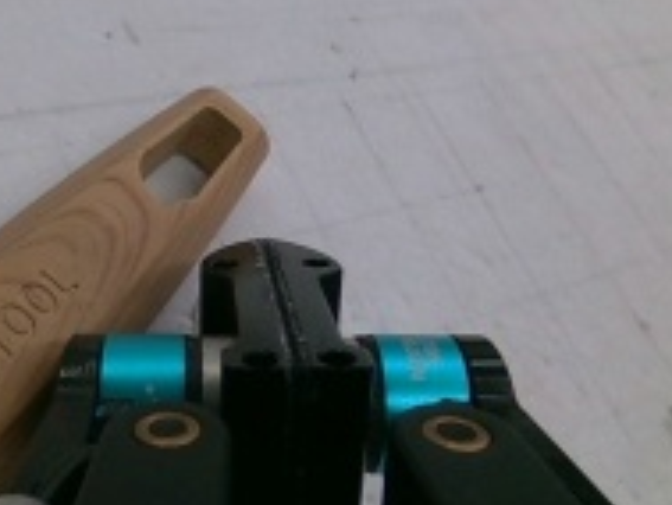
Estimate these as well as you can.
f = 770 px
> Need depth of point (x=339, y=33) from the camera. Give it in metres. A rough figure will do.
0.16 metres
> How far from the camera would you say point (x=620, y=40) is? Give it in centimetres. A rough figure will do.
22 centimetres
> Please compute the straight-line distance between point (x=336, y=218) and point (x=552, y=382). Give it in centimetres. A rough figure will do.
5 centimetres
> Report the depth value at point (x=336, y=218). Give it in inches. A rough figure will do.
5 inches
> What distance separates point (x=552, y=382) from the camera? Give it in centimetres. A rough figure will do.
14 centimetres
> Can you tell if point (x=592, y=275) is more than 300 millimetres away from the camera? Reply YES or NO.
NO
